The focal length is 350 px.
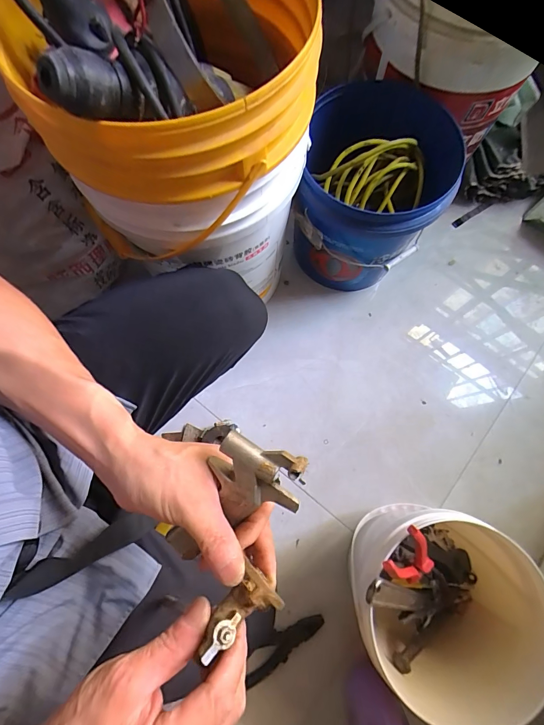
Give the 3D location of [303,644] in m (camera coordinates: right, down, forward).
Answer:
(0.053, 0.468, 0.581)

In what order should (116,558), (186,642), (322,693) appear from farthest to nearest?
(322,693)
(116,558)
(186,642)

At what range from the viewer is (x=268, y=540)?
272 mm

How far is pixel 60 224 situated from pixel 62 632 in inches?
20.49

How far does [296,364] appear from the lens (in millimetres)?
726

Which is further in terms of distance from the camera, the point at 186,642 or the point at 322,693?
the point at 322,693

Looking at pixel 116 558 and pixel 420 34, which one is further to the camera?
pixel 420 34

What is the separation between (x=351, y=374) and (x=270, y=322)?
0.203 metres

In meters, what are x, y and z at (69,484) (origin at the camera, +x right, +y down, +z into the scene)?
(-0.209, 0.126, 0.360)

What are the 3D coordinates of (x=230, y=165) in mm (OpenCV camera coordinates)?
(-41, -195, 344)

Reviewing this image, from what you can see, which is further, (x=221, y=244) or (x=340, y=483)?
(x=340, y=483)

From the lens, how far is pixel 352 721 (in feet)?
1.598

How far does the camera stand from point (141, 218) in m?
0.403

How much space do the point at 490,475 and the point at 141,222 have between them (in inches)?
28.64

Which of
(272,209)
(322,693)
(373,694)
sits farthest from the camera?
(322,693)

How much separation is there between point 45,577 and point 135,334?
238 mm

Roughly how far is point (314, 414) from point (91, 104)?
0.578 metres

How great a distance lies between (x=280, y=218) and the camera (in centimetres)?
50.7

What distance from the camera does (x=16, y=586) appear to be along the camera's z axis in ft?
0.964

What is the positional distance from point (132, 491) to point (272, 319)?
1.779ft

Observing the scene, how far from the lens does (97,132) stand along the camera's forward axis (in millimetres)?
298

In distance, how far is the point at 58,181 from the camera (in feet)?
1.602

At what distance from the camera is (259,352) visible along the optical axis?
728 mm
